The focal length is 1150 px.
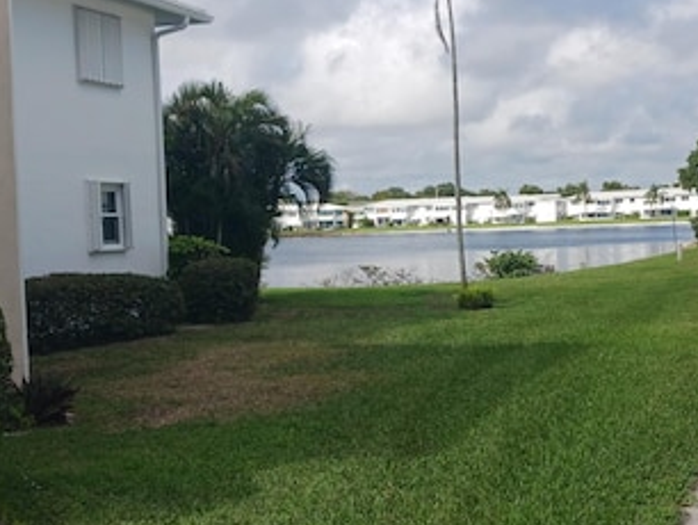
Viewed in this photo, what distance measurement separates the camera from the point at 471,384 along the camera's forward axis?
11960mm

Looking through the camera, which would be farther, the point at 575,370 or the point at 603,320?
the point at 603,320

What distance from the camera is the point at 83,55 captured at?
18420mm

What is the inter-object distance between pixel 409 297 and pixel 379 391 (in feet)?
44.4

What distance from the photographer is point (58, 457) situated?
9288 mm

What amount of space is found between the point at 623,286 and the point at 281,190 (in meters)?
8.11

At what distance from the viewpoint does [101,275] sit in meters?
18.0

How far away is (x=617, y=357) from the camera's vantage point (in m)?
13.4

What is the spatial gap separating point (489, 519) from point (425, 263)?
34.7 meters

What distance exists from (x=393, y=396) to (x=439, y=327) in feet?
22.4

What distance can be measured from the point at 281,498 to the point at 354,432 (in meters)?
2.18

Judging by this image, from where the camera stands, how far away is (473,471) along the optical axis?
26.1 ft

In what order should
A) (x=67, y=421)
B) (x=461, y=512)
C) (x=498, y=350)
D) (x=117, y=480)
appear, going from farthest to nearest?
(x=498, y=350) > (x=67, y=421) > (x=117, y=480) > (x=461, y=512)

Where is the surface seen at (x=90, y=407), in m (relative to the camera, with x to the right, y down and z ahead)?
(-2.56, 1.44, 11.70)

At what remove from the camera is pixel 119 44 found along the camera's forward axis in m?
19.3

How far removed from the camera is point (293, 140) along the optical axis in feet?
85.2

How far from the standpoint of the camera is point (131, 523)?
23.4 feet

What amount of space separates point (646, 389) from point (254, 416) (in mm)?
3755

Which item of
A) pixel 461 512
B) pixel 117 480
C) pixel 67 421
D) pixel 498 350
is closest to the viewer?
pixel 461 512

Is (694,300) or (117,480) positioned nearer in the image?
(117,480)

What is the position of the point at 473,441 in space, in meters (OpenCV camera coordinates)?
(0.98, 1.41, 8.98)

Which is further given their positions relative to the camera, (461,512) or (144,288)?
(144,288)

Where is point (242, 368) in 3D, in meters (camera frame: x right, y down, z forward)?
(-1.27, 1.28, 14.07)
